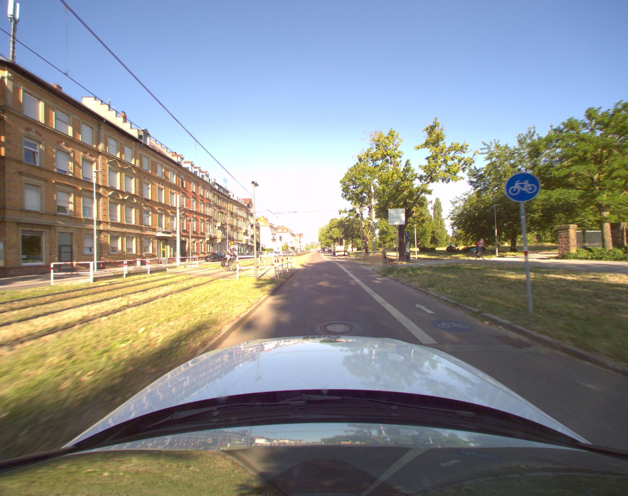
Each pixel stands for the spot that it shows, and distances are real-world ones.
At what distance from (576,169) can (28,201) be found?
3822cm

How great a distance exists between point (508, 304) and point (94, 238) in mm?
28149

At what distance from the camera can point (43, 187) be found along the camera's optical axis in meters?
19.8

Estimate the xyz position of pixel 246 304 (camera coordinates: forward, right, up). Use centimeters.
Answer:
(599, -184, -146)

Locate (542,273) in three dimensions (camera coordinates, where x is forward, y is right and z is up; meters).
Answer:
(10.06, 9.61, -1.12)

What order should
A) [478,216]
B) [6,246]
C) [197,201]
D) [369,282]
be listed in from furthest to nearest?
[197,201] > [478,216] > [6,246] > [369,282]

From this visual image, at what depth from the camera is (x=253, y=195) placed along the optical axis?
10766 mm

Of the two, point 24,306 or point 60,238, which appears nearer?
point 24,306

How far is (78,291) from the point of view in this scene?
29.5 feet

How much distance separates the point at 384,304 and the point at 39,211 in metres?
28.8

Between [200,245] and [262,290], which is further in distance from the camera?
[200,245]

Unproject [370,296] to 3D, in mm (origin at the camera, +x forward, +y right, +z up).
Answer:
(7587, 1695, -1581)

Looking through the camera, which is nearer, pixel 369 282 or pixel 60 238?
pixel 369 282

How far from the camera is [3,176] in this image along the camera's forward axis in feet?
57.4

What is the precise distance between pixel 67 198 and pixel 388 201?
2983 cm

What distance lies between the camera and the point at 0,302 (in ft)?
24.3

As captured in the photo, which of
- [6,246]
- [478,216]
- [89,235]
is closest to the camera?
[6,246]

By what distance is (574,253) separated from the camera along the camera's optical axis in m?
15.3

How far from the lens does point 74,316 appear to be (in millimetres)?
5193

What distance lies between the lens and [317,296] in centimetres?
764

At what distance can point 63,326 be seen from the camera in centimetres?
452

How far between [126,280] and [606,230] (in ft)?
95.1

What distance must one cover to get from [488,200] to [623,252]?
11.8 meters
